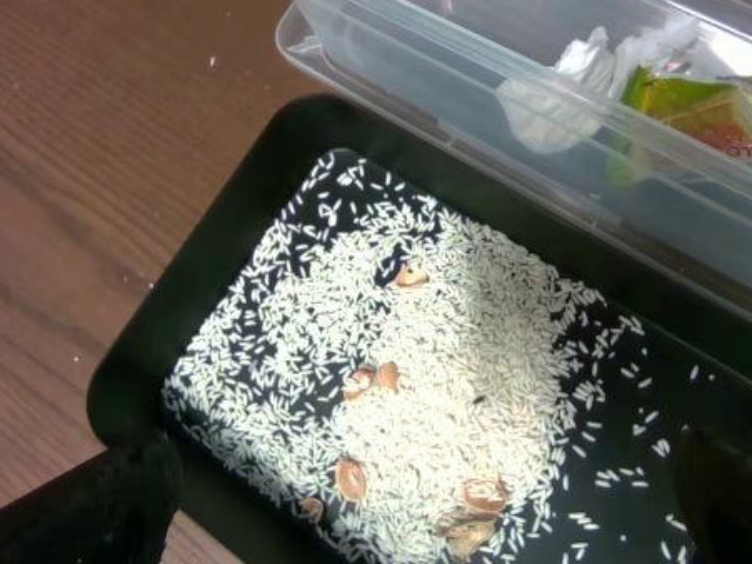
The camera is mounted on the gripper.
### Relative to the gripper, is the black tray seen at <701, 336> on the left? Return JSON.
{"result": false}

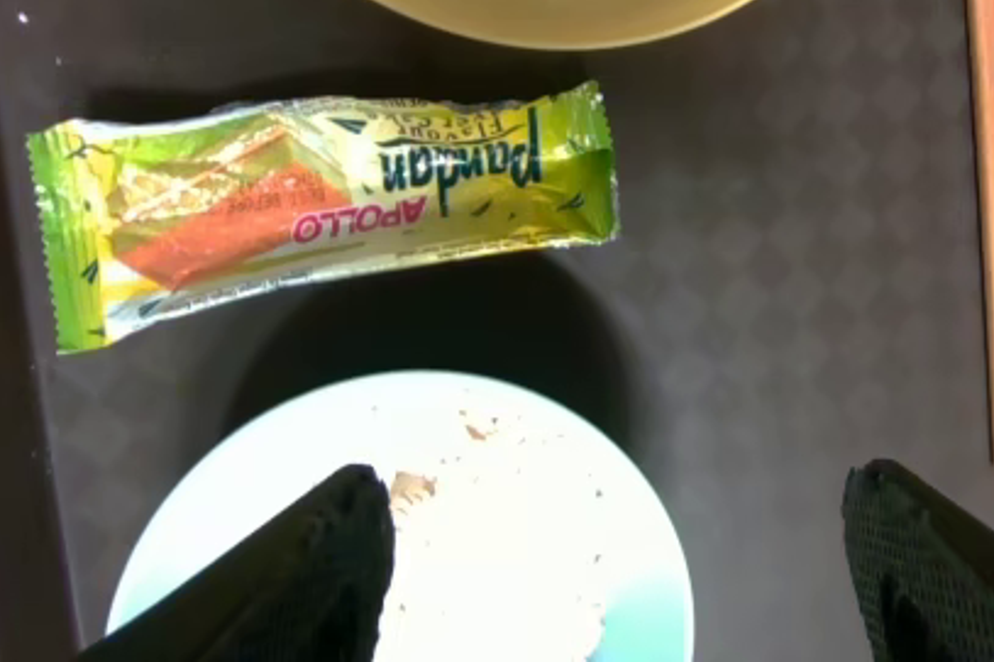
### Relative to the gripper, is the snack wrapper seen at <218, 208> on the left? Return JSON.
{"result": true}

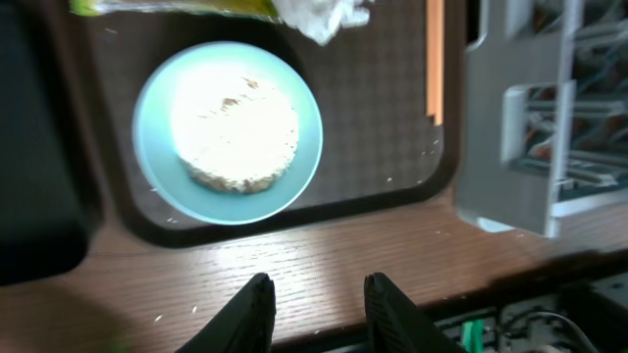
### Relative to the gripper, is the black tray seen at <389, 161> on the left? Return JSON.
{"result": false}

